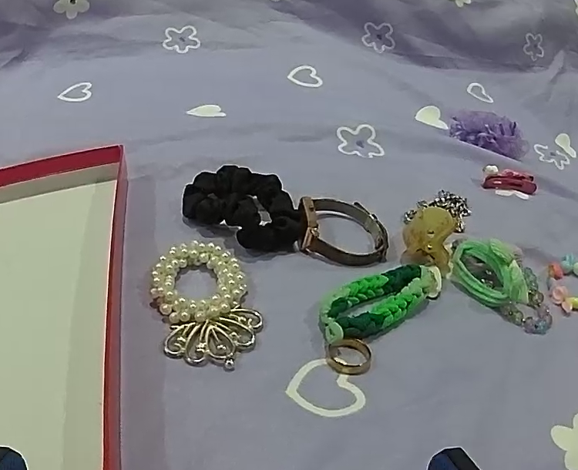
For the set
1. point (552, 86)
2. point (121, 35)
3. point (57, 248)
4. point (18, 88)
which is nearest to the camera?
point (57, 248)

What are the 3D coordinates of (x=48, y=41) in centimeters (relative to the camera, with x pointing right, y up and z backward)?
(-26.6, 23.7, -47.4)

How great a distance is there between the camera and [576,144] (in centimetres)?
58.9

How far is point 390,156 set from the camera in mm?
414

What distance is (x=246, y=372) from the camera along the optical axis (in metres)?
0.22

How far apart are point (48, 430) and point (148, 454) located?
0.05m

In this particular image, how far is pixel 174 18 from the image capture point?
523mm

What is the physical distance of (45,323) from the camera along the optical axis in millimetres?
235

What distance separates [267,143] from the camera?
0.40 metres

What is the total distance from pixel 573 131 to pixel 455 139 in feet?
0.98

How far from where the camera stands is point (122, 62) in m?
0.49

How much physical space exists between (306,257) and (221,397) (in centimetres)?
11.7

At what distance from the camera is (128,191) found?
345mm

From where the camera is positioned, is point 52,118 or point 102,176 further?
point 52,118

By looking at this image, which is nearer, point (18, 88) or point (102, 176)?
point (102, 176)

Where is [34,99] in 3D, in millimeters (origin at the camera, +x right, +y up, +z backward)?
(-258, 153, -435)

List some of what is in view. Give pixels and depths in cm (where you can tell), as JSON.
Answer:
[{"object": "shallow red box", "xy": [115, 311], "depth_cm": 22.5}, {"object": "green braided bracelet", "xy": [372, 303]}, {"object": "silver pendant", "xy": [211, 337], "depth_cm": 23.7}, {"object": "gold ring", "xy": [347, 359]}, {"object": "watch", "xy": [339, 229], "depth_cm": 32.6}, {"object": "black scrunchie", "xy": [230, 203], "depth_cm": 30.1}]

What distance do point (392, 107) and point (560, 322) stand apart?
1.021ft
